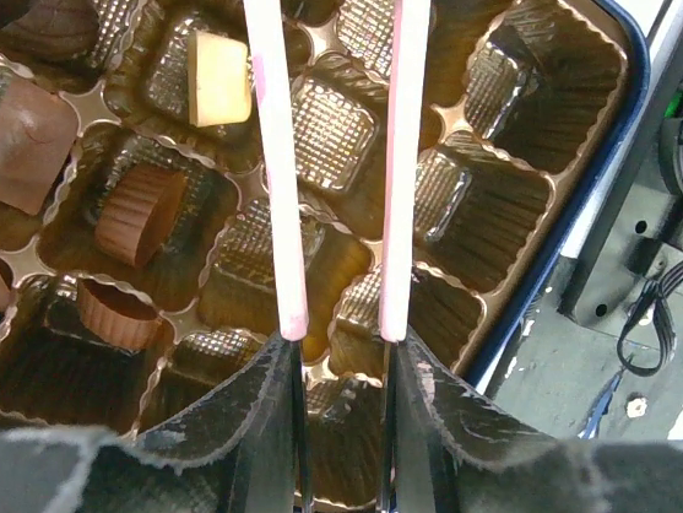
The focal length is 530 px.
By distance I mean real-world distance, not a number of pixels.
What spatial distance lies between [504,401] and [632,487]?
0.755 feet

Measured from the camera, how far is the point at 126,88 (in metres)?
0.144

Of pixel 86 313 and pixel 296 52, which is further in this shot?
pixel 86 313

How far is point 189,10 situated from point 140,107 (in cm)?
3.4

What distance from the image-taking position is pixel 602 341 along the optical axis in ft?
0.816

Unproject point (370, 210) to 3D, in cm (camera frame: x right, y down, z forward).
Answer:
(1.0, -1.5, 17.3)

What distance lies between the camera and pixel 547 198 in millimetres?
165

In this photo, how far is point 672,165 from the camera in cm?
21.4

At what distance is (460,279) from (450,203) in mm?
42

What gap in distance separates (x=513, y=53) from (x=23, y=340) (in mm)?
190

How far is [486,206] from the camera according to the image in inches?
7.48

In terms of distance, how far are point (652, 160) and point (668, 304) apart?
7.3cm

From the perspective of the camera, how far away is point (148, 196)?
15.7 cm

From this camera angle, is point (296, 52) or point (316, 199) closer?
point (296, 52)

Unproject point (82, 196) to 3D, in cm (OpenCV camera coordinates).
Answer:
(-7.7, -1.8, 15.9)

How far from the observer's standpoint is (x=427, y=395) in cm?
9.1

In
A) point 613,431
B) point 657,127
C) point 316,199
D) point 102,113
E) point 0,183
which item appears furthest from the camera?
point 613,431

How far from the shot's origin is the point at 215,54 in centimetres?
15.1

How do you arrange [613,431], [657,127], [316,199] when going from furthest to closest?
[613,431] > [657,127] > [316,199]

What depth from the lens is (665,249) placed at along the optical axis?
0.751 feet

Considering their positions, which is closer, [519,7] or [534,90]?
[519,7]

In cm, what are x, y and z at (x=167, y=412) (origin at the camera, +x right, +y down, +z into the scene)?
(-5.6, 5.0, 17.0)

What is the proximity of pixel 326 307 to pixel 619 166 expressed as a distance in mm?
146
